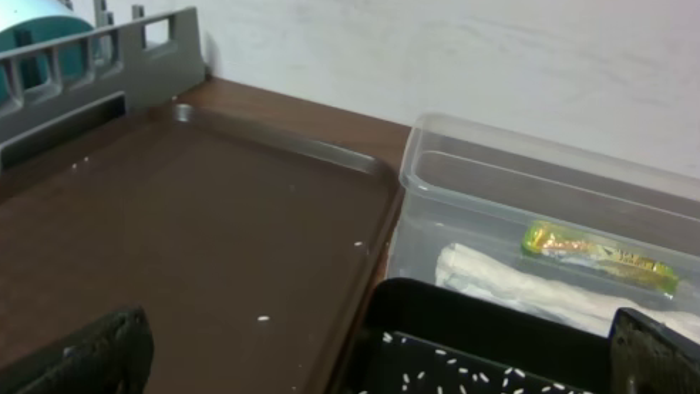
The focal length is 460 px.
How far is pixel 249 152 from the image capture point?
1.591 feet

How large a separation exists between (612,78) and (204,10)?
1.705 feet

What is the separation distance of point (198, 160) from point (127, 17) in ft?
1.062

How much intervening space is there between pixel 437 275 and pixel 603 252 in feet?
0.439

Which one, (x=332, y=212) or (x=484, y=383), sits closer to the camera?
(x=484, y=383)

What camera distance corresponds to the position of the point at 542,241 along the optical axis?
1.177 feet

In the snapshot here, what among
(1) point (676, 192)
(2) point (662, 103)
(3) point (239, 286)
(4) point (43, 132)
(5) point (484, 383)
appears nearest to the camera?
(5) point (484, 383)

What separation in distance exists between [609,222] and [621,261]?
48 mm

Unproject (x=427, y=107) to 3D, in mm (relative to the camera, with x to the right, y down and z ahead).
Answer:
(101, -117, 594)

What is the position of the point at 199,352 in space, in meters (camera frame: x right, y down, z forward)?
(-0.088, 0.091, 0.280)

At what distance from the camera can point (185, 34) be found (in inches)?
22.25

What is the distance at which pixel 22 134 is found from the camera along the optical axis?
0.387m

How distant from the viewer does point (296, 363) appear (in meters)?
0.283

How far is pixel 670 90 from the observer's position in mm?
507

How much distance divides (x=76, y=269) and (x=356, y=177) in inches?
10.08

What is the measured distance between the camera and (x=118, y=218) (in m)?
0.368

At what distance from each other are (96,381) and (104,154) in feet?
1.340

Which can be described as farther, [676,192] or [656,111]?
[656,111]

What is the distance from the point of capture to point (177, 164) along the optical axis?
445 mm

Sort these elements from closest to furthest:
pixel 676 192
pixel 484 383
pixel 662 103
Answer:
pixel 484 383
pixel 676 192
pixel 662 103

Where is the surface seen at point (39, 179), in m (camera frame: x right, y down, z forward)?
(-0.256, -0.014, 0.391)

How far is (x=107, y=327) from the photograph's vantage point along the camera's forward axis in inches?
3.47

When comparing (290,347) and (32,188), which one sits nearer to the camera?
(290,347)
